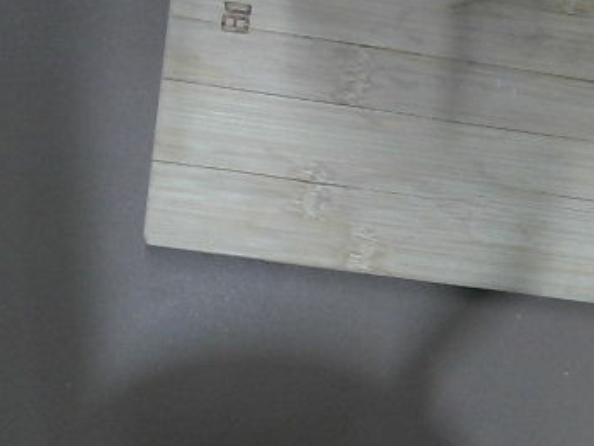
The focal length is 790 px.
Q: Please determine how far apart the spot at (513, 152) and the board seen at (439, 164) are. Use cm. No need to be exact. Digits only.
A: 3
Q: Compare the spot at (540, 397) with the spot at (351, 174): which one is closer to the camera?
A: spot at (351, 174)
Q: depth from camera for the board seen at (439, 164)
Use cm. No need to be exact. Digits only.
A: 30
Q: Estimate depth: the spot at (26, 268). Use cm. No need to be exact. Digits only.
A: 31
